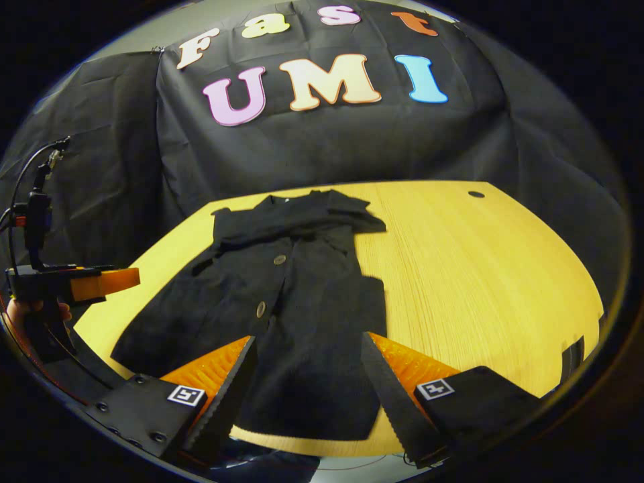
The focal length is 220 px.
1. Estimate, in the real 3D scene, the distance from the spot at column 443, row 350 to the spot at column 120, row 308.
0.543 meters
2. the spot at column 357, row 250 further than 0.27 meters from cam
Write 1 for yes and 0 for no.
1
3. What's the depth of the spot at column 286, row 223 in this frame?
0.394 meters
4. What's the range from the camera to the spot at column 337, row 99?
0.672 meters
